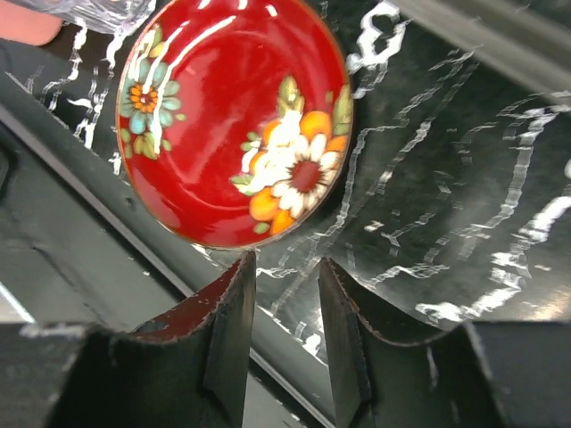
Query: State whether the red plate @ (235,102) appears left or right of the gripper.
Result: left
Query: Find the distance between the red plate and the camera.
Result: about 217 mm
